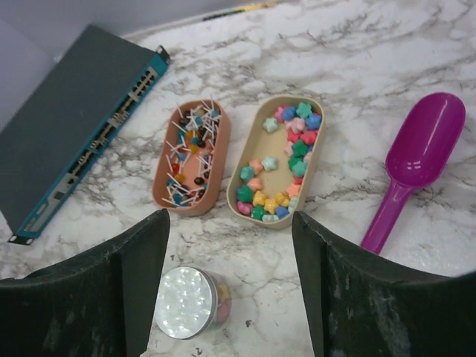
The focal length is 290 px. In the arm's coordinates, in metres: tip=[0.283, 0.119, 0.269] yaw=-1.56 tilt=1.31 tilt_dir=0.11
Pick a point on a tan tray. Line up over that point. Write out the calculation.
Tan tray: at (205, 204)
Going straight down, the gripper lands at: (311, 273)
Error right in the image ≈ -0.137 m
Error up in the image ≈ 0.102 m
Image right, in the arm's axes = (cos(yaw), sin(yaw)) = (cos(-1.56), sin(-1.56)) = (0.011, -1.000)
Image up, in the arm's axes = (-sin(yaw), cos(yaw)) = (1.000, 0.011)
Move = error right × image right + error up × image up = -0.137 × (0.011, -1.000) + 0.102 × (1.000, 0.011) = (0.100, 0.138) m
Goal = tip + move = (0.283, 0.119) + (0.100, 0.138) = (0.383, 0.257) m
Length of the move = √(0.100² + 0.138²) = 0.170 m
Lined up before moving (within 0.02 m)? 0.170 ≥ 0.02, so no
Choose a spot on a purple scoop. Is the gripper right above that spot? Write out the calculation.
Purple scoop: at (428, 134)
Going straight down, the gripper lands at: (311, 273)
Error right in the image ≈ 0.155 m
Error up in the image ≈ 0.135 m
Image right, in the arm's axes = (cos(yaw), sin(yaw)) = (cos(-1.56), sin(-1.56)) = (0.011, -1.000)
Image up, in the arm's axes = (-sin(yaw), cos(yaw)) = (1.000, 0.011)
Move = error right × image right + error up × image up = 0.155 × (0.011, -1.000) + 0.135 × (1.000, 0.011) = (0.137, -0.154) m
Goal = tip + move = (0.283, 0.119) + (0.137, -0.154) = (0.420, -0.035) m
Length of the move = √(0.137² + (-0.154)²) = 0.206 m
Lined up (within 0.02 m)? 0.206 ≥ 0.02, so no
